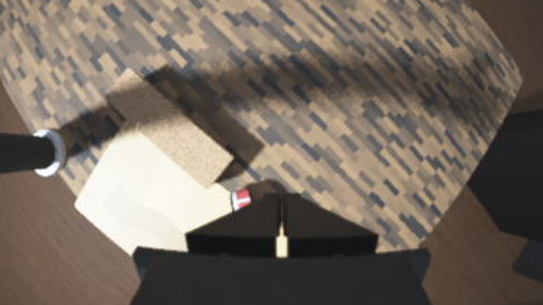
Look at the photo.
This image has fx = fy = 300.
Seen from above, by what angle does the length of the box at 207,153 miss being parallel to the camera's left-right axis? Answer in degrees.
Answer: 39°.
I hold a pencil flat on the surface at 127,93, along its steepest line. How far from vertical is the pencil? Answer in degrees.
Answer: 90°.
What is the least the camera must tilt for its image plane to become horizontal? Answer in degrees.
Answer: 5°.
